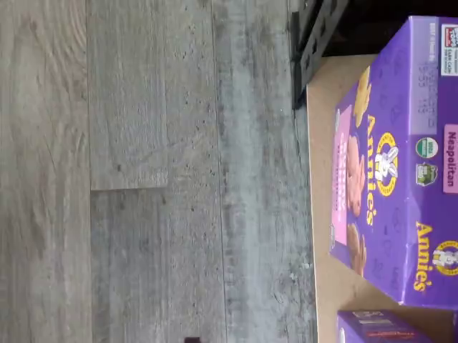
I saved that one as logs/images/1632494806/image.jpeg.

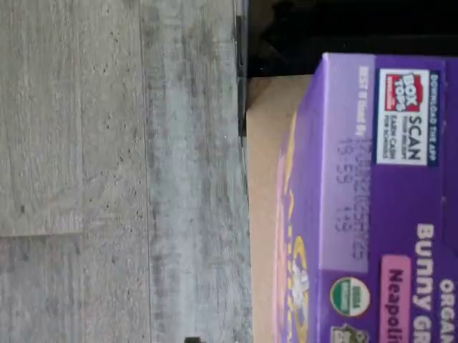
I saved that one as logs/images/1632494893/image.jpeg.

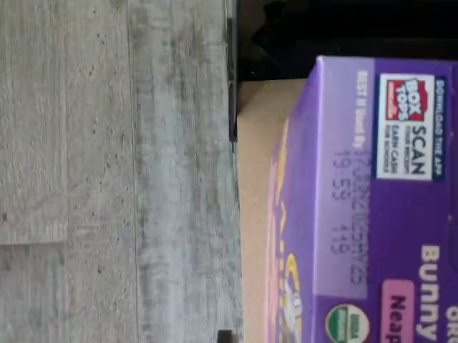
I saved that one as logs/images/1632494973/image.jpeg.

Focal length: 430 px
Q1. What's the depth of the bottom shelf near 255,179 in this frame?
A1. 30.5 centimeters

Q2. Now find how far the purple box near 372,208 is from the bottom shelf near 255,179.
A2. 20.4 centimeters

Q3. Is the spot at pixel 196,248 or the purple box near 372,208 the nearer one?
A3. The purple box near 372,208

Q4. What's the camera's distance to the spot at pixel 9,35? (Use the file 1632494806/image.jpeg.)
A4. 49.3 centimeters

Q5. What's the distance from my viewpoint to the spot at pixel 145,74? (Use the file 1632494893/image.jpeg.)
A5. 39.6 centimeters

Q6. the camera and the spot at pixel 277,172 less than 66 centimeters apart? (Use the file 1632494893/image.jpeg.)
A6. Yes

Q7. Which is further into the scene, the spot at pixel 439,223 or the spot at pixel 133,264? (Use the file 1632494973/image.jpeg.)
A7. The spot at pixel 133,264

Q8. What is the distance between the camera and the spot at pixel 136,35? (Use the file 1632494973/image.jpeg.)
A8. 38.6 centimeters

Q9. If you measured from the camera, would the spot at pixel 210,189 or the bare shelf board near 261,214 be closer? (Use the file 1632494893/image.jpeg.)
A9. The bare shelf board near 261,214

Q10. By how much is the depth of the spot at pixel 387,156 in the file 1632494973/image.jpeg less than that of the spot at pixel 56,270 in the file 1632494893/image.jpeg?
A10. 28.0 centimeters

